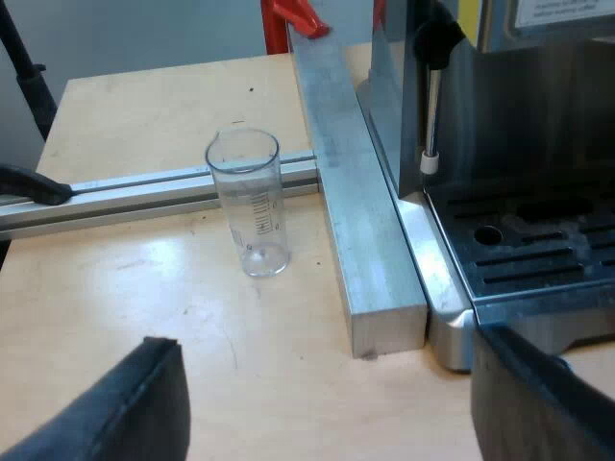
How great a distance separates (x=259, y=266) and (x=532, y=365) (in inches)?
14.97

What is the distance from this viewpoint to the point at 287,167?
53.3 centimetres

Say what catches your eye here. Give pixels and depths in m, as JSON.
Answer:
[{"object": "espresso machine", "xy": [509, 115], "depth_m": 0.418}]

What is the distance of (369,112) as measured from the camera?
0.55m

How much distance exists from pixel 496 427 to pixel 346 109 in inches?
18.68

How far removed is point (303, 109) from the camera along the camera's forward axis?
59.3 cm

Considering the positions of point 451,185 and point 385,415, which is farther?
point 451,185

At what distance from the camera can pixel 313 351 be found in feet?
1.38

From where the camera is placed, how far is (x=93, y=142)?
636 mm

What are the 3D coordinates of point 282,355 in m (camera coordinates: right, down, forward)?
(-0.023, 0.080, 0.422)

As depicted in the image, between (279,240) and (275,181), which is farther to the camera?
(279,240)

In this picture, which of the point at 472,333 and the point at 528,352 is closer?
the point at 528,352

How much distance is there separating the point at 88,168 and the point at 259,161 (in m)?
0.24

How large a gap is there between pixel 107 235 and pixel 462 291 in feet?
1.06

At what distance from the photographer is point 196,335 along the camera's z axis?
44.1 cm

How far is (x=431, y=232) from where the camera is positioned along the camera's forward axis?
1.382 ft

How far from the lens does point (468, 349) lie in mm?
374

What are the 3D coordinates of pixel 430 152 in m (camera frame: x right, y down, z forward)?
(0.082, -0.067, 0.418)
